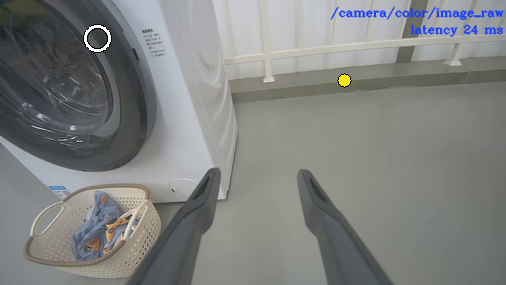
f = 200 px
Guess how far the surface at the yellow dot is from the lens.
1102 mm

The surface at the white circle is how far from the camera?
318 mm

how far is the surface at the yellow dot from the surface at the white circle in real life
1117 mm

